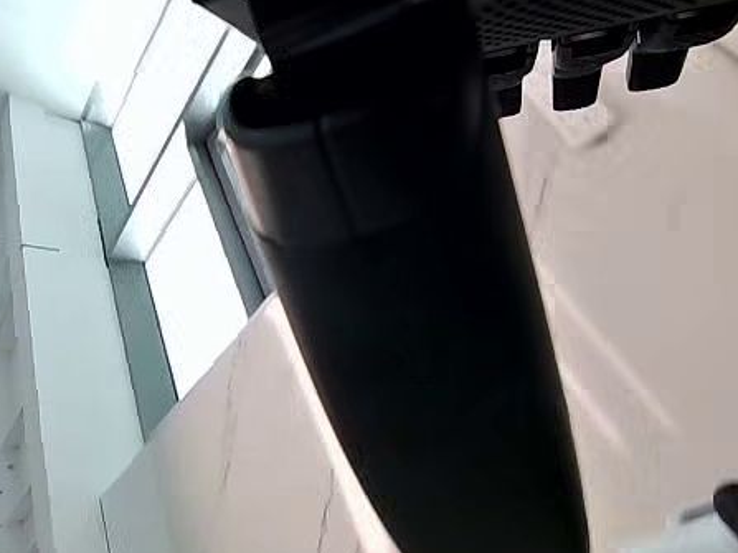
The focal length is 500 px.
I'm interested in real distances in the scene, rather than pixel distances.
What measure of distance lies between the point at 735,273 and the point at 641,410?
18.6cm

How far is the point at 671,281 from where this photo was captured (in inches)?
23.71

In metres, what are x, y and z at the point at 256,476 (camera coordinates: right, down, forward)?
(-0.224, 0.398, 1.001)

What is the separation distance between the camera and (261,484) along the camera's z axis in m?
0.990

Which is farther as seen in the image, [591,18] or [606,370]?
[606,370]

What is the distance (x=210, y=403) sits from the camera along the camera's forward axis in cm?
115.1

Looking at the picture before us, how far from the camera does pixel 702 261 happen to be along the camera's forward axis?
58.3 centimetres

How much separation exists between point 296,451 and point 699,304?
67.9 cm

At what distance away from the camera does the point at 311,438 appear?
2.944ft

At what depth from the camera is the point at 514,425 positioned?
0.059 m

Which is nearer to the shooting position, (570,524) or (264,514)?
(570,524)

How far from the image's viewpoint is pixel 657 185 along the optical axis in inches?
24.28

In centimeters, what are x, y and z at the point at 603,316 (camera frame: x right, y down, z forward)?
(29.7, 5.0, 64.6)

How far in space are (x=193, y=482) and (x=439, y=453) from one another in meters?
1.271

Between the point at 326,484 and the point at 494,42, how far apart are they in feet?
2.901

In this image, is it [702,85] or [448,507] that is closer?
[448,507]

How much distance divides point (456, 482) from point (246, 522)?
1.088 metres

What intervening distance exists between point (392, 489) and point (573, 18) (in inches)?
2.75

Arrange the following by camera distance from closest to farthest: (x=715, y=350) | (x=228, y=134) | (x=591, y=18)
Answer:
(x=228, y=134)
(x=591, y=18)
(x=715, y=350)

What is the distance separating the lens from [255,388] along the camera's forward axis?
1.029m

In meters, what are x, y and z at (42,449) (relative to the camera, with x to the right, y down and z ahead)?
(-0.988, 0.524, 1.496)

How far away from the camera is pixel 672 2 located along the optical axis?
0.067m

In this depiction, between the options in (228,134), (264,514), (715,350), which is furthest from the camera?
(264,514)
